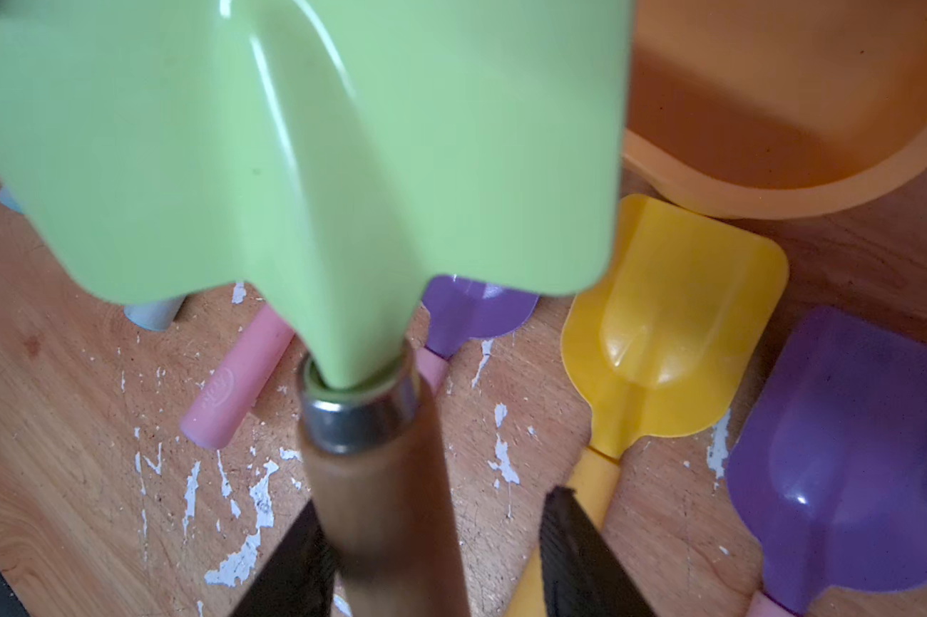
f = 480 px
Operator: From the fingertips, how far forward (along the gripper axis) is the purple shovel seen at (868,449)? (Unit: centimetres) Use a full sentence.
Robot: The forward distance from the fingertips along the approach axis to the purple shovel seen at (868,449) is 6.4cm.
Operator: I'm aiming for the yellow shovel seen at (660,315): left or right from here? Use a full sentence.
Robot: In this image, the yellow shovel seen at (660,315) sits on the gripper's right.
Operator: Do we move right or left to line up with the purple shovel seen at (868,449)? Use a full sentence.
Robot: With the gripper as reference, the purple shovel seen at (868,449) sits to the right.
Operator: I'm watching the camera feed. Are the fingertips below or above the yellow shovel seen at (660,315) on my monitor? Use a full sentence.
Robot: The fingertips appear below the yellow shovel seen at (660,315) in the picture.
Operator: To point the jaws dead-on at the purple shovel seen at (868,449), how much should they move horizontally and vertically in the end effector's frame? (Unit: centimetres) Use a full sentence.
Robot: The in-plane displacement from the gripper axis to the purple shovel seen at (868,449) amounts to 15.5cm to the right and 5.4cm down.
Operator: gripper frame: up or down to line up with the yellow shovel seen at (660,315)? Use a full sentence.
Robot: In the gripper's frame, pointing straight at the yellow shovel seen at (660,315) requires the gripper to move down.
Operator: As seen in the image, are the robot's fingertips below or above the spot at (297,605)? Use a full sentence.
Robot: The robot's fingertips appear above the spot at (297,605) in the image.
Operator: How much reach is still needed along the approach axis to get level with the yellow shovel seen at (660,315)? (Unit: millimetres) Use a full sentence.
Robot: The along-axis distance from the fingertips to the yellow shovel seen at (660,315) works out to 108mm.
